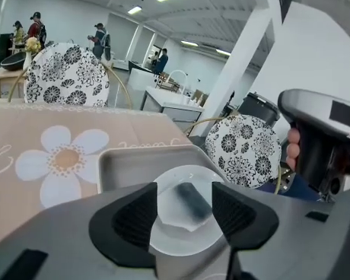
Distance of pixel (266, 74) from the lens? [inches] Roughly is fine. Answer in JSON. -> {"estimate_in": 67}
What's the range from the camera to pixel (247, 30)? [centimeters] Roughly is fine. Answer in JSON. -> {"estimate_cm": 104}
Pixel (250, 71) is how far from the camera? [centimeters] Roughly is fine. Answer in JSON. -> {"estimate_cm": 355}
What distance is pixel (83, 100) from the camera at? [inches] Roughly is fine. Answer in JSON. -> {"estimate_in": 19}
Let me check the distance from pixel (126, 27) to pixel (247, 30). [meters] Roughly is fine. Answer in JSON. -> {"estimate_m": 5.54}
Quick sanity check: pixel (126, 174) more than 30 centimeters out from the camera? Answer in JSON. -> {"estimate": false}
